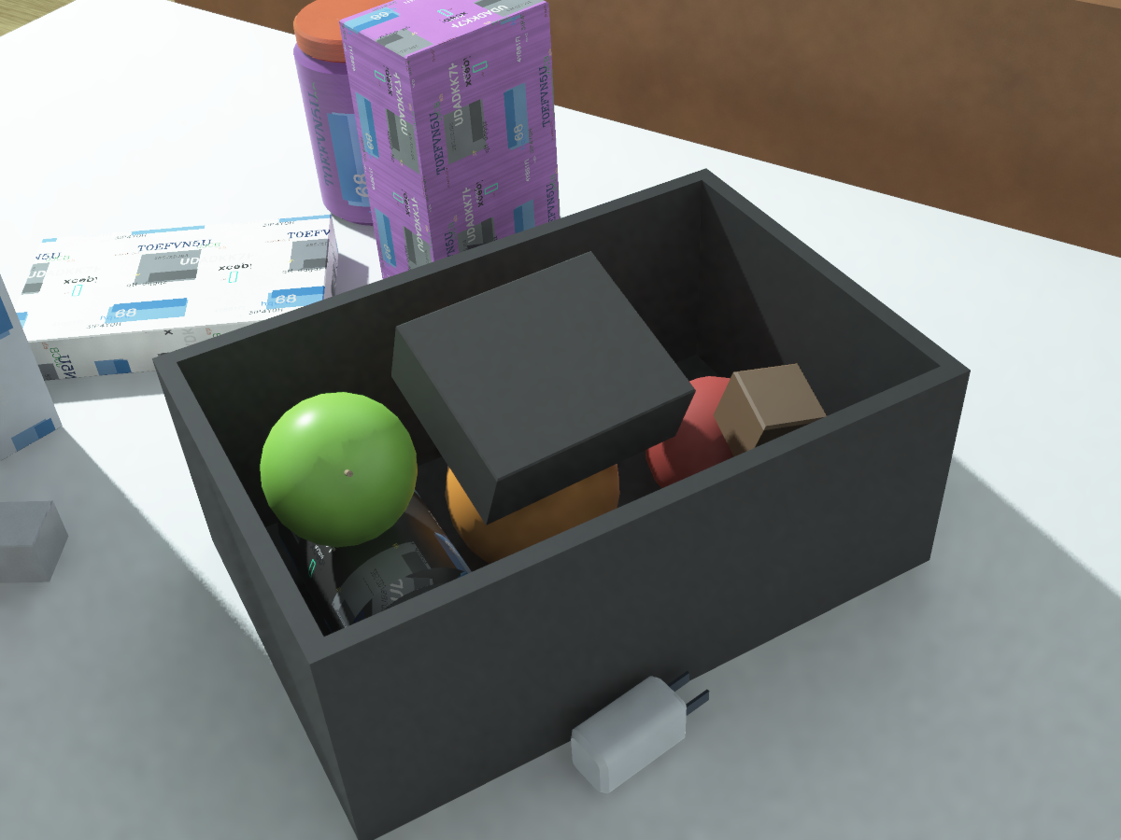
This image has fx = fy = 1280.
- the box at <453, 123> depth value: 70.8cm
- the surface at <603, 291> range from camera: 57.6cm
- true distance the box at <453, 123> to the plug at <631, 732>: 35.6cm
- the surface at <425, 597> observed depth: 46.2cm
